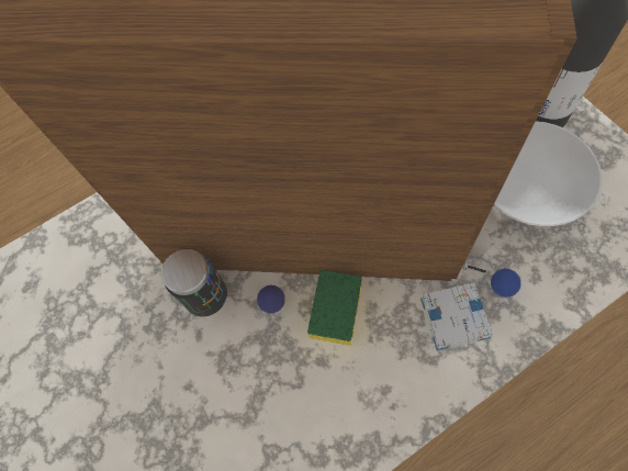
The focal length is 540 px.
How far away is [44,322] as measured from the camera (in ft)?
2.831

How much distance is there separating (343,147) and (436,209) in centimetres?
16.2

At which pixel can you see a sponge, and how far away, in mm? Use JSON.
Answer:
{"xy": [335, 307], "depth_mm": 802}

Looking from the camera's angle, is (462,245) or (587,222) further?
(587,222)

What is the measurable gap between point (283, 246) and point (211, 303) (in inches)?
5.70

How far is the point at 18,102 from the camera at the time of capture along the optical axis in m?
0.497

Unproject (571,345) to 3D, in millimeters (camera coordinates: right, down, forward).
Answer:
(666, 284, 1420)

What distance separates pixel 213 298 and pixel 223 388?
133 mm

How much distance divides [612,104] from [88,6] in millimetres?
1708

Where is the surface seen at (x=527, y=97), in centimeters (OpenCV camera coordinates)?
(17.0, -11.0, 43.3)

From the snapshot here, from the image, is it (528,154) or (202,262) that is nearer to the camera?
(202,262)

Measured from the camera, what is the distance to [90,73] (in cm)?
44.5

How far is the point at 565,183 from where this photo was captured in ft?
2.906

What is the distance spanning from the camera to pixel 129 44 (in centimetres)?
41.1

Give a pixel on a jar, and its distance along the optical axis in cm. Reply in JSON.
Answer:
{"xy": [194, 282], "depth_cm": 74.2}

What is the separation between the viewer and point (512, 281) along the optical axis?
79.2cm

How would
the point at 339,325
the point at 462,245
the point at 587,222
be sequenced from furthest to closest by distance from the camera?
the point at 587,222
the point at 339,325
the point at 462,245

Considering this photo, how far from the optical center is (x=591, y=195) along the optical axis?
842mm

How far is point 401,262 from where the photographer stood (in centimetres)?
78.8

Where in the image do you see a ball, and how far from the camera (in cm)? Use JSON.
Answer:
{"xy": [270, 299], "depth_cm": 80.7}
